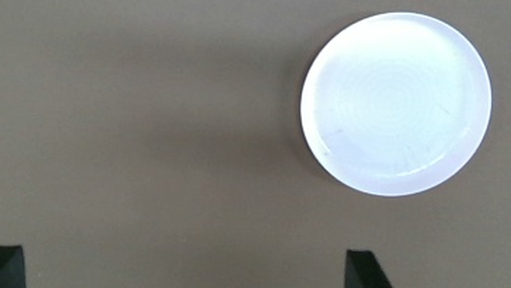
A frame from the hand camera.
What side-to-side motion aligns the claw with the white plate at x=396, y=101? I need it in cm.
right: 18.4
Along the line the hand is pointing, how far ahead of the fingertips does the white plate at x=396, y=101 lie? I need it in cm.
37.7
